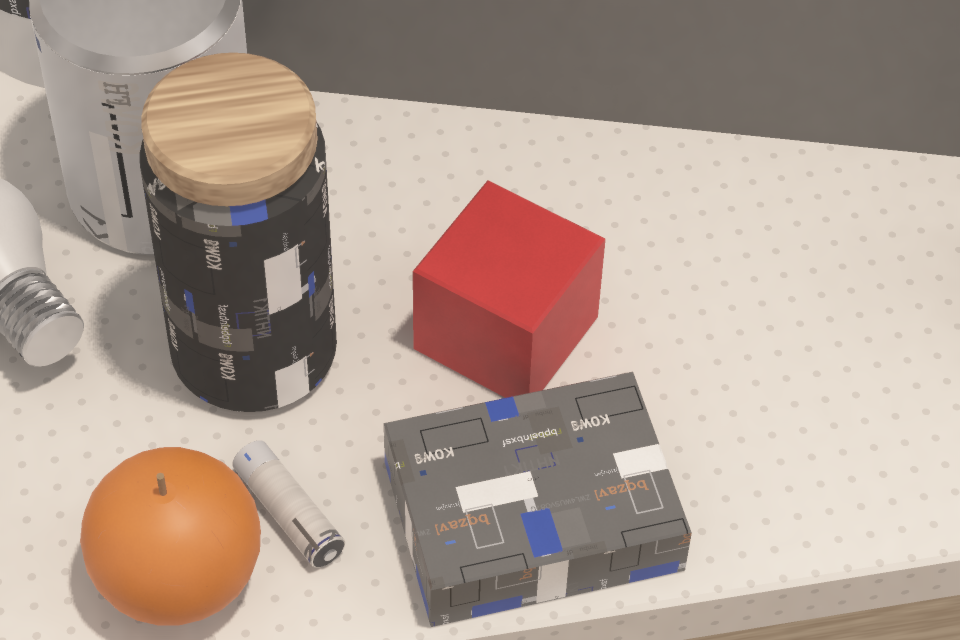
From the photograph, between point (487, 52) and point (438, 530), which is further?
point (487, 52)

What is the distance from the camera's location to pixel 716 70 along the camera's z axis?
88.6 cm

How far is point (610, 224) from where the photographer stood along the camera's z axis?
2.907ft

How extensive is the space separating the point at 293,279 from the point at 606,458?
0.12m

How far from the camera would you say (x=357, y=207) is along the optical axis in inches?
35.00

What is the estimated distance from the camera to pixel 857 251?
34.66 inches

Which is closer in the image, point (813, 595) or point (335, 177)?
point (813, 595)

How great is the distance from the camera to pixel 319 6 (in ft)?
2.90

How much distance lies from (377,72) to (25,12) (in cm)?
13.8

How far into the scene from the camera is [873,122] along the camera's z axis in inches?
35.39

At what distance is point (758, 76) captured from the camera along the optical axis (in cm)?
88.6

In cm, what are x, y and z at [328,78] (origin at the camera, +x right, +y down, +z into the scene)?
(-6.0, -9.6, 91.7)

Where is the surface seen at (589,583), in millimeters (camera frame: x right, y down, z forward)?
(37, 90, 785)

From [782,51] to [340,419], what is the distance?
0.22 metres

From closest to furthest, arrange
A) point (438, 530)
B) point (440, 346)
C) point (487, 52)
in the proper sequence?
point (438, 530), point (440, 346), point (487, 52)

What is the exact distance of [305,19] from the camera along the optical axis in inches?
35.07

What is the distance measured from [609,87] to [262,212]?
0.687 feet

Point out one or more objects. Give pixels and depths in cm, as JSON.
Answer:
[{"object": "jar", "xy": [240, 230], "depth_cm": 74.1}, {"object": "battery", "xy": [288, 504], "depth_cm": 79.4}]
